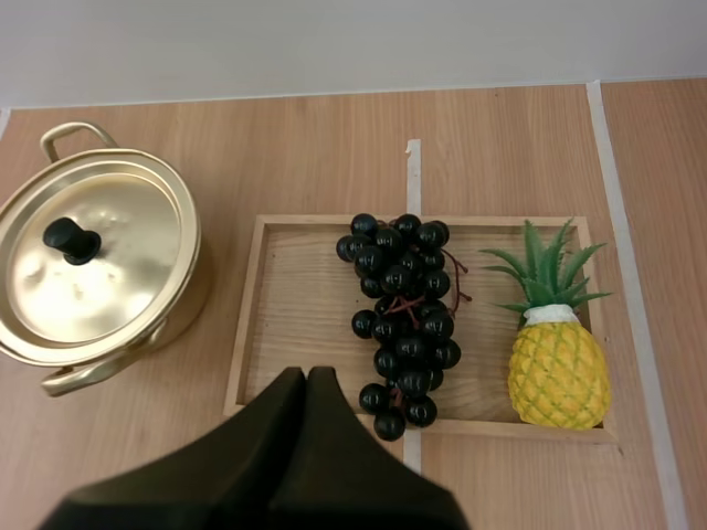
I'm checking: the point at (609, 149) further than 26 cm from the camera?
Yes.
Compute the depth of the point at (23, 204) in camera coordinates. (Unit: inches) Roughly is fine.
13
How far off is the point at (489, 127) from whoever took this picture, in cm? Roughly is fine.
39
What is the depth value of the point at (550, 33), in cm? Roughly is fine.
35
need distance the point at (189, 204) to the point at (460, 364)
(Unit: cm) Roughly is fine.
23
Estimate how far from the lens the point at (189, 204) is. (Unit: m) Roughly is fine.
0.31
